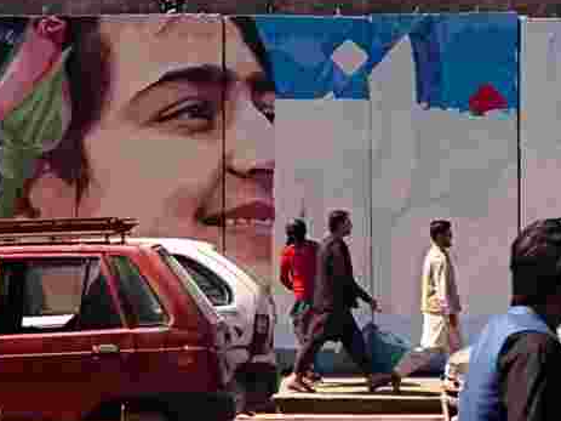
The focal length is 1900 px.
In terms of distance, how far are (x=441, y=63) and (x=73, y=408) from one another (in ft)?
31.8

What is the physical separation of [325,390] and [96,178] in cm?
364

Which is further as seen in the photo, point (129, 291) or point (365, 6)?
point (365, 6)

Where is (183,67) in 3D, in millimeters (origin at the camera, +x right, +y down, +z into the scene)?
(-1028, -1517, 20162)

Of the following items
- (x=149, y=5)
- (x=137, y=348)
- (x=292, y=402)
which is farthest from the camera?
(x=149, y=5)

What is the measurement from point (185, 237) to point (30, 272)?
6.69 meters

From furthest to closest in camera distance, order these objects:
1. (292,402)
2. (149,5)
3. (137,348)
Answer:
(149,5) > (292,402) > (137,348)

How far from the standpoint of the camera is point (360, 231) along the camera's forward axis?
20.1 metres

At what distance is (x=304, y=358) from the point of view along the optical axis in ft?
58.5

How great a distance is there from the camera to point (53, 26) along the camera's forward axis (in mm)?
20213

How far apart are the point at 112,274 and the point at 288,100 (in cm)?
897

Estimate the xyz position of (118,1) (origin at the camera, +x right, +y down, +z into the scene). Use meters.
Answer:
(-1.79, -2.29, 20.87)

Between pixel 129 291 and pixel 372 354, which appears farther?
pixel 372 354

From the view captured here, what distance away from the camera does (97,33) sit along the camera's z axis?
20231 millimetres

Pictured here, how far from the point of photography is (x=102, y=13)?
68.5 ft

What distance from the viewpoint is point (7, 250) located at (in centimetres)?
1142

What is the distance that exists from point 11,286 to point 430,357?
8172 millimetres

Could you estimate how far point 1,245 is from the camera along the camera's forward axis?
1149cm

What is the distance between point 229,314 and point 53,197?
25.3 ft

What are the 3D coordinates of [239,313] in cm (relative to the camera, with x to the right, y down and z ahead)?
(-28, 70, 1305)

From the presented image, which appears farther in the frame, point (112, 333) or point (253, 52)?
point (253, 52)

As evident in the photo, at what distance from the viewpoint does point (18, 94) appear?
66.5 feet

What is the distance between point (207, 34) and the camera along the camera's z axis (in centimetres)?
2011
